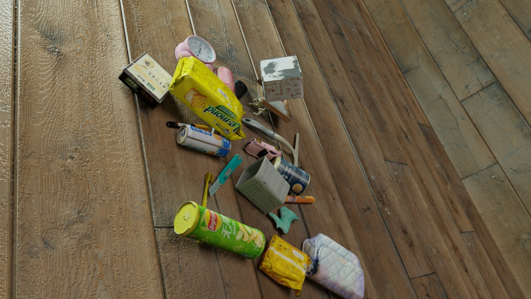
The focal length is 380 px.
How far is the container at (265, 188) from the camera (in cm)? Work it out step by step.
Edge pixels: (245, 168), (278, 207)
Physical span across the line of sight ~ 13.7 cm
Apparent span = sqrt((278 - 245)**2 + (207 - 168)**2) = 51 px
Distance = focal length * physical span / apparent span = 380 * 13.7 / 51 = 102.1 cm
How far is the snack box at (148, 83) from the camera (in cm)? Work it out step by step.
Edge pixels: (129, 64), (165, 96)
Physical span across the line of sight ~ 12.1 cm
Apparent span = sqrt((165 - 129)**2 + (96 - 64)**2) = 48 px
Distance = focal length * physical span / apparent span = 380 * 12.1 / 48 = 95.8 cm
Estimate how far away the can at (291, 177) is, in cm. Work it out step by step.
Edge pixels: (271, 162), (308, 185)
Physical span across the line of sight ~ 12.7 cm
Apparent span = sqrt((308 - 271)**2 + (185 - 162)**2) = 44 px
Distance = focal length * physical span / apparent span = 380 * 12.7 / 44 = 109.7 cm
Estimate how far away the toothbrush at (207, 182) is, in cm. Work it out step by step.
Edge pixels: (209, 172), (201, 244)
Physical span across the line of sight ~ 16.8 cm
Apparent span = sqrt((209 - 201)**2 + (244 - 172)**2) = 72 px
Distance = focal length * physical span / apparent span = 380 * 16.8 / 72 = 88.7 cm
